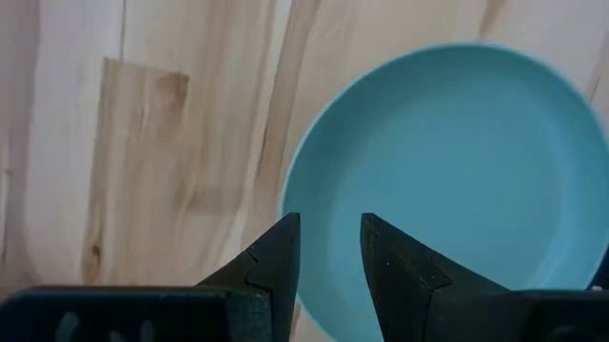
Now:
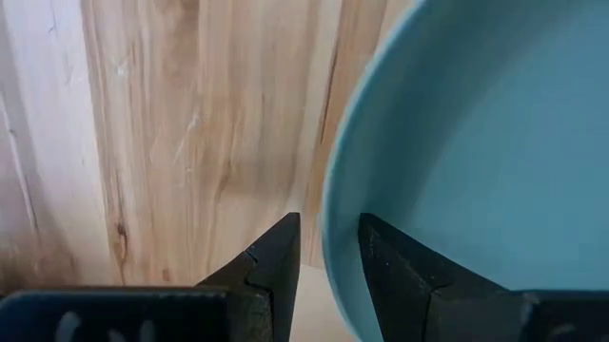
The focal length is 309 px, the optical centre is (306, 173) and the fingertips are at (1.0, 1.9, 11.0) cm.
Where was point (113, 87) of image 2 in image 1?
[114, 142]
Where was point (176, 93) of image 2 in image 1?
[163, 146]
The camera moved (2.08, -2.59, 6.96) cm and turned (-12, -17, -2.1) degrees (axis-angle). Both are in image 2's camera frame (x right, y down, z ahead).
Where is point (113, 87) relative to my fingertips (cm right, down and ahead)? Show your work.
Same point in image 1: (114, 142)
Lens distortion: small
Without the rotation = (114, 142) rotated by (12, 17, 2.1) degrees = (221, 77)
Shift in x = 221 - 113 = 108 px
Pixels from centre = 221 - 306 = -85 px
Depth = (focal length × move right - pixels from centre × move ahead) / shift = (309 × 2.08 - (-85) × 6.96) / 108 = (642.72 - (-591.6)) / 108 = 1234.32 / 108 = 11.4 cm
Right of the camera = (x - centre x) × depth / focal length = (113 - 306) × 11.4 / 309 = -7.1 cm
Down from the camera = (y - centre y) × depth / focal length = (87 - 173) × 11.4 / 309 = -3.2 cm
From the fingertips = (right, down, depth) - fingertips = (-7.1, -3.2, 11.4) - (1.0, 1.9, 11.0) = (-8.1, -5.1, 0.4) cm
If I closed now, would that point be between the fingertips? no
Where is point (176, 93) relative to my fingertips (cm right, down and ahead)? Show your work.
Same point in image 1: (163, 146)
Lens distortion: small
Without the rotation = (163, 146) rotated by (12, 17, 2.1) degrees = (262, 80)
Shift in x = 262 - 176 = 86 px
Pixels from centre = 262 - 306 = -44 px
Depth = (focal length × move right - pixels from centre × move ahead) / shift = (309 × 2.08 - (-44) × 6.96) / 86 = (642.72 - (-306.24)) / 86 = 948.96 / 86 = 11.0 cm
Right of the camera = (x - centre x) × depth / focal length = (176 - 306) × 11.0 / 309 = -4.6 cm
Down from the camera = (y - centre y) × depth / focal length = (93 - 173) × 11.0 / 309 = -2.8 cm
From the fingertips = (right, down, depth) - fingertips = (-4.6, -2.8, 11.0) - (1.0, 1.9, 11.0) = (-5.6, -4.7, 0.0) cm
If I closed now, would that point be between the fingertips? no
